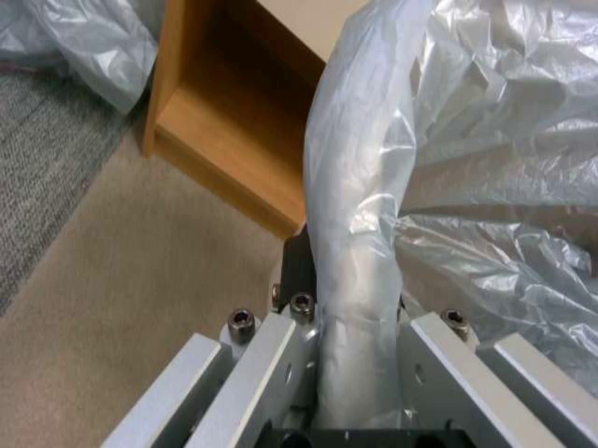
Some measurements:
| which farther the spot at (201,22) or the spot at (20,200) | the spot at (201,22) |
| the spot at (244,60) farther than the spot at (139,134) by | 116 mm |
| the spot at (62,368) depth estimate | 344 mm |
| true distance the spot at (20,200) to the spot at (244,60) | 399 mm |
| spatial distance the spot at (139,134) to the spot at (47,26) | 164 mm |
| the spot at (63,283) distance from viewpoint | 373 mm |
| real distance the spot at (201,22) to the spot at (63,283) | 338 mm |
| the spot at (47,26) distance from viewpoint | 340 mm |
